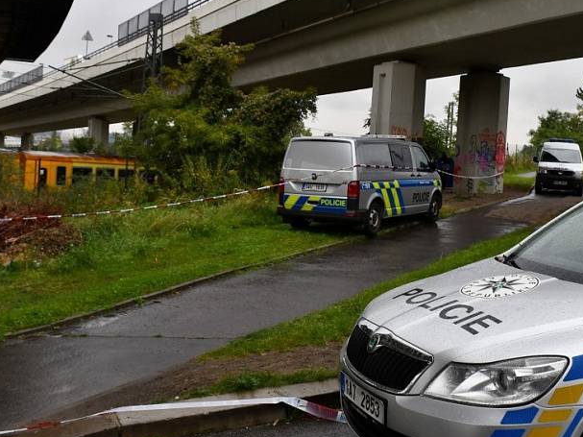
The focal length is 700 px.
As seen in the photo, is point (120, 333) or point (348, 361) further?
point (120, 333)

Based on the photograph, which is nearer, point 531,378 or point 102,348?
point 531,378

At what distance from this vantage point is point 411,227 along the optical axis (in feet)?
51.7

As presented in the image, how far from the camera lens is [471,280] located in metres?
4.18

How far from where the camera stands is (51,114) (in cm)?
6354

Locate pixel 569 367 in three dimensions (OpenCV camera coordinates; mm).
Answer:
(1234, 662, 3092)

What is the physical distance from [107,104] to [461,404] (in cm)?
5142

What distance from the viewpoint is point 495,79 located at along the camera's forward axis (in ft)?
82.4

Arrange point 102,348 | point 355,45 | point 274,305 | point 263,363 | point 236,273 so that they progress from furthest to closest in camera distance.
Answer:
1. point 355,45
2. point 236,273
3. point 274,305
4. point 102,348
5. point 263,363

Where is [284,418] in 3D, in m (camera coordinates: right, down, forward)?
(-0.05, 1.40, 4.86)

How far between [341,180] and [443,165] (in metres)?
13.3

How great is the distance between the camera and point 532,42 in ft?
66.4

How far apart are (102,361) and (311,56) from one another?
70.6 feet

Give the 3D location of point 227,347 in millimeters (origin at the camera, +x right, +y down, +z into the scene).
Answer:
(-608, 1215, 6554)

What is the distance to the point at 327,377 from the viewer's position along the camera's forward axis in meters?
5.29

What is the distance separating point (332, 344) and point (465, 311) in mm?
2852

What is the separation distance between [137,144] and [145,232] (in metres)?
8.38

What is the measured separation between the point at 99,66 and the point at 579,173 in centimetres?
2999

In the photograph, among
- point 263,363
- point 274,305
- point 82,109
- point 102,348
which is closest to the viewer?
point 263,363

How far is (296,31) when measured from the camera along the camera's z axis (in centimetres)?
2669

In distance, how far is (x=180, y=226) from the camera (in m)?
14.0

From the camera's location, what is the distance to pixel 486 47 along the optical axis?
69.7 feet

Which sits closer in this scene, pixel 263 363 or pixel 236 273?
pixel 263 363
